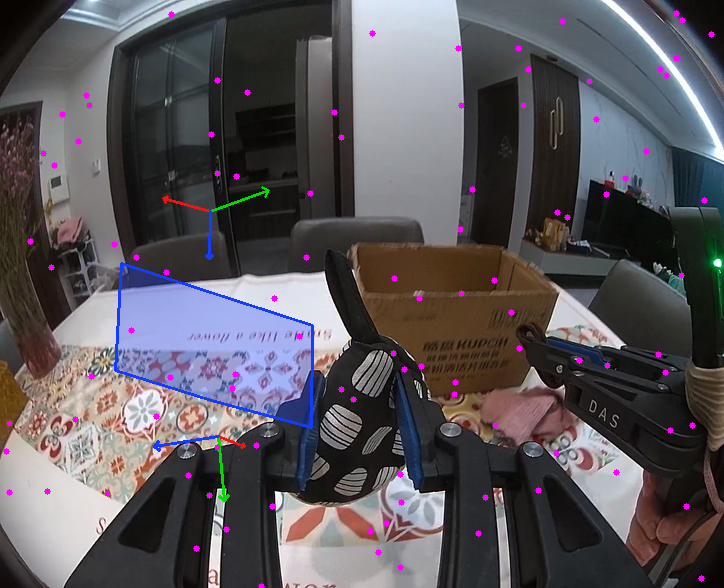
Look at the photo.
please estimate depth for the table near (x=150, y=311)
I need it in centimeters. Roughly 53.4 cm
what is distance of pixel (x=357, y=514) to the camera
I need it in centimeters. Roughly 20.9 cm
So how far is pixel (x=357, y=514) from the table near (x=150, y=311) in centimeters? Roughly 62.7 cm
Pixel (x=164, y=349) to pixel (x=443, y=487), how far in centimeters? Roughly 52.0 cm
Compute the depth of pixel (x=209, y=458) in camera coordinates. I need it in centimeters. Roughly 6.5 cm
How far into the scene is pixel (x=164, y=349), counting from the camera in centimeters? Roughly 41.7 cm
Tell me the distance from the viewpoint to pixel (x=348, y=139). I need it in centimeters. Roughly 122.3 cm
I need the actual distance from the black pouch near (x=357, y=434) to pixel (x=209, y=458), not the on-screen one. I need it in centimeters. Roughly 5.8 cm
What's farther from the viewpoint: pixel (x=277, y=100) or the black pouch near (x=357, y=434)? Pixel (x=277, y=100)
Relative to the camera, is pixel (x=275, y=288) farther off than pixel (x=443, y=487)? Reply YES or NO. YES
